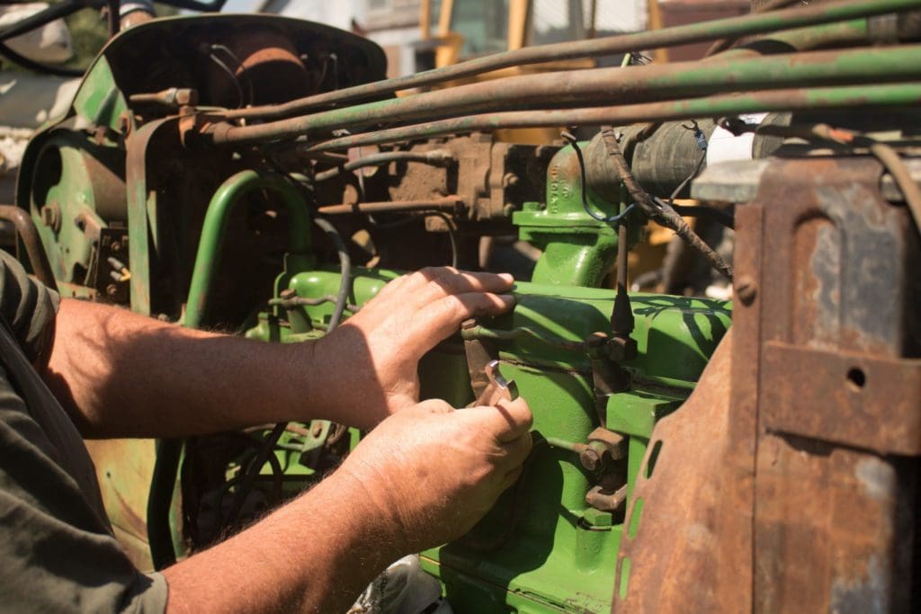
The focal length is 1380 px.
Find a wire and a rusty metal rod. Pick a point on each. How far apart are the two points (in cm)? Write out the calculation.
Wire: at (660, 205), depth ≈ 122.2 cm
Rusty metal rod: at (392, 207), depth ≈ 153.9 cm
Offset across the image ≈ 25.4 cm
Depth offset = 153.9 − 122.2 = 31.7 cm
Distance = √(offset across the image² + depth offset²) = √(25.4² + 31.7²) = 40.6 cm
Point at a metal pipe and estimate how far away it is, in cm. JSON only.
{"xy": [197, 316], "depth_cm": 152.3}
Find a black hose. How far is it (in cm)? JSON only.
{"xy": [162, 502], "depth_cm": 156.3}
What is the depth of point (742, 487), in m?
0.961
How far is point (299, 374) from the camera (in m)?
1.359
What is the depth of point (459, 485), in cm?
119.9
